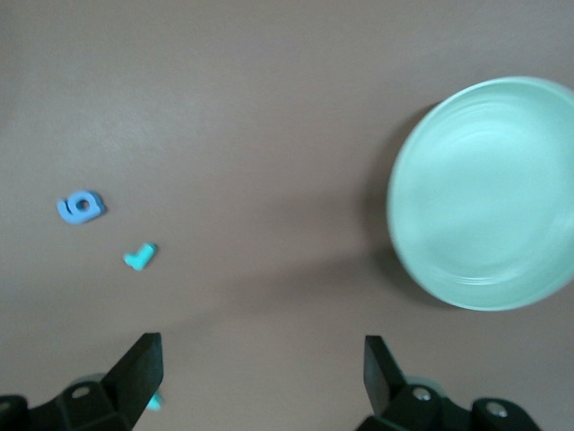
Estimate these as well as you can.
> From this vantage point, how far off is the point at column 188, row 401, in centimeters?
About 33.3 centimeters.
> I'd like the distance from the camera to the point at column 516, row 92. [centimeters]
28.6 centimeters, roughly.
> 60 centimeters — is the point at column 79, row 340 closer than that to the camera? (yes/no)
Yes.
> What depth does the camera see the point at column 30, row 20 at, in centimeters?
27.4 centimeters from the camera.
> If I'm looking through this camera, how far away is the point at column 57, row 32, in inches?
The point at column 57, row 32 sits about 10.9 inches away.
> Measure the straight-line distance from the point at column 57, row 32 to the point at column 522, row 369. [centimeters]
Roughly 52.3 centimeters.
